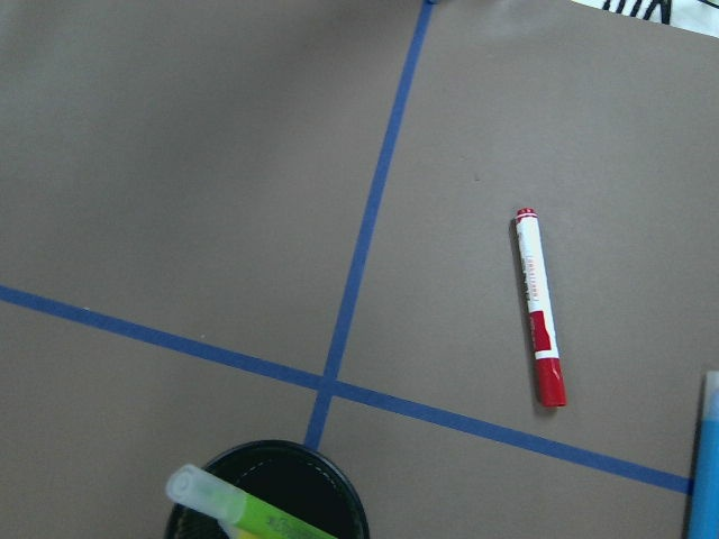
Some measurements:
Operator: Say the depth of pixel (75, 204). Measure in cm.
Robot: 37.6 cm
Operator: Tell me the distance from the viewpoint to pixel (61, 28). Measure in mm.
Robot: 435 mm
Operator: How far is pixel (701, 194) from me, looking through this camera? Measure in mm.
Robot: 416 mm
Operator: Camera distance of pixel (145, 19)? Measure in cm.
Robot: 44.4 cm
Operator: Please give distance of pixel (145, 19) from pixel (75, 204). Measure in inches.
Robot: 7.2 in
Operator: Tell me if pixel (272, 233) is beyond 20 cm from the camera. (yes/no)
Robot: yes
